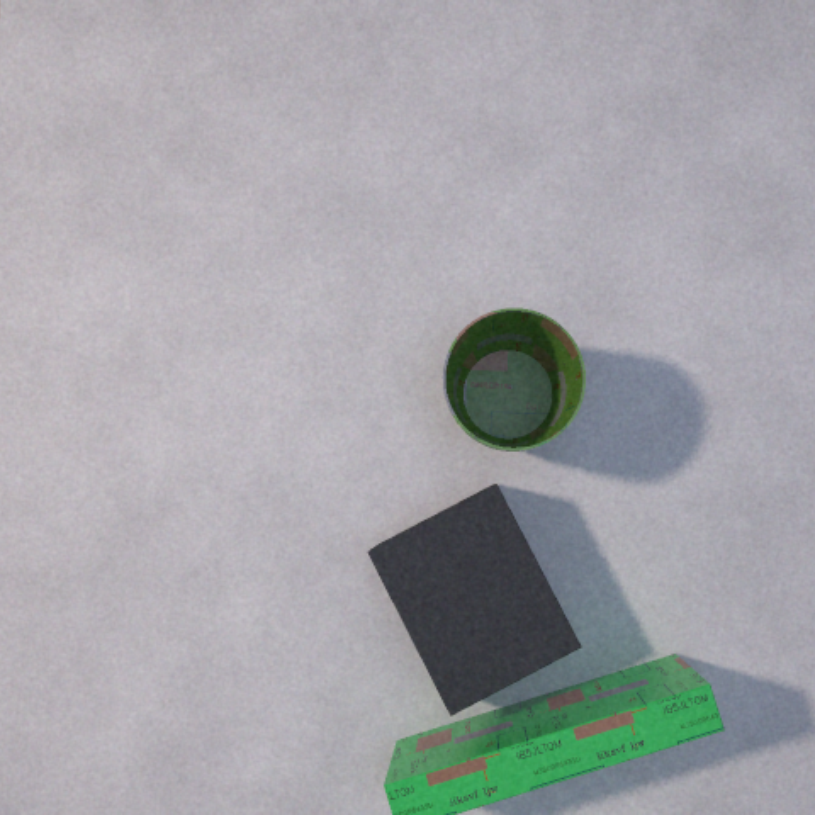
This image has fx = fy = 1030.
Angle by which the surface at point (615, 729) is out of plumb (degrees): 90
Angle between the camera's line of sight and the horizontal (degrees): 85
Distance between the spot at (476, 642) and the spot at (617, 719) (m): 0.090
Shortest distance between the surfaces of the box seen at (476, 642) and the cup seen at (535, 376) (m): 0.020
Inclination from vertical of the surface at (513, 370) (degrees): 90
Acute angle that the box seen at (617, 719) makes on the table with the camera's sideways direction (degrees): 17
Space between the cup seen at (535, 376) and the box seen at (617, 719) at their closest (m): 0.152
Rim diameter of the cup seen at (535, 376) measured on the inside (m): 0.076
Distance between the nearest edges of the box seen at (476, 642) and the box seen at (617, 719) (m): 0.018
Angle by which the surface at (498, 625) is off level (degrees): 0
